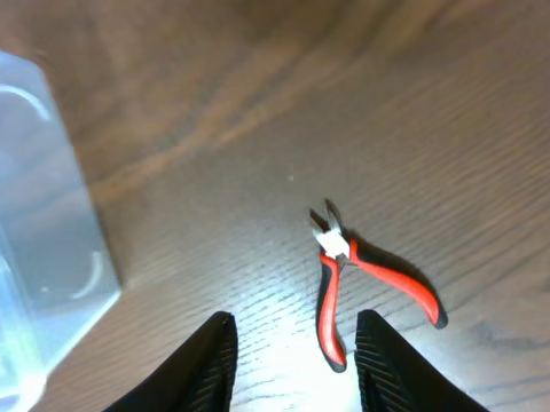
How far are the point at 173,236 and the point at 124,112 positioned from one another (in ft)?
0.275

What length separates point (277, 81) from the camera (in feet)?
0.724

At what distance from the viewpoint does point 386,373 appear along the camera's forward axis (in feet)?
0.220

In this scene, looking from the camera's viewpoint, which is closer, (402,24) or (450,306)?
(402,24)

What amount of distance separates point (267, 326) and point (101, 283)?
0.387ft

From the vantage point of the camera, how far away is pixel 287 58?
0.218m

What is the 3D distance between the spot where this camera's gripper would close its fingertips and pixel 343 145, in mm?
152

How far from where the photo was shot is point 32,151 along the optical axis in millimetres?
245

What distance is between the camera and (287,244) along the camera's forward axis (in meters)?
0.240

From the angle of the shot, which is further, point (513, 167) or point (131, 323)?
point (131, 323)

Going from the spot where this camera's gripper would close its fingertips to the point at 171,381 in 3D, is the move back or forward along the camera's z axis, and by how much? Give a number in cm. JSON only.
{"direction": "back", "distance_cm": 3.4}

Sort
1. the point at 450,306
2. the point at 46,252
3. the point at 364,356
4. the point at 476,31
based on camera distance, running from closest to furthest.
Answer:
1. the point at 364,356
2. the point at 476,31
3. the point at 450,306
4. the point at 46,252

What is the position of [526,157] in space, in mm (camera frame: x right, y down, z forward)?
(150, -29, 214)

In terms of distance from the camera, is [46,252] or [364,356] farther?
[46,252]

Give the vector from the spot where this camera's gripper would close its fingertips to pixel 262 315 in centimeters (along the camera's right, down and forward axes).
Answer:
(-1.2, 3.9, 15.6)

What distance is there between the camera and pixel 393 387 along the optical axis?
0.208 feet

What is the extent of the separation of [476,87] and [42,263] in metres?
0.301

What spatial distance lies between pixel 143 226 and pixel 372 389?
0.200 m

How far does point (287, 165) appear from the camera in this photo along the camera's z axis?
0.754 feet

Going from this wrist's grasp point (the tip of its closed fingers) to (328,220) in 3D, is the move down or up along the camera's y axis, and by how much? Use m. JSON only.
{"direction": "up", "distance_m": 0.025}

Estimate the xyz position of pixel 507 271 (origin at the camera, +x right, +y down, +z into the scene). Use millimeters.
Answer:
(147, 42, 228)

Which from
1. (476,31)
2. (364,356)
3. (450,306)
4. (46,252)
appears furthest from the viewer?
(46,252)

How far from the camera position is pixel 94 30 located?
0.227 meters

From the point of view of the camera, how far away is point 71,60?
0.232 meters

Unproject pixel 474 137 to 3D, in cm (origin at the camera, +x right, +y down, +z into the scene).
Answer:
(11.9, -4.0, 21.5)

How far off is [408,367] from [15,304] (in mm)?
293

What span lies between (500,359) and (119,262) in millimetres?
263
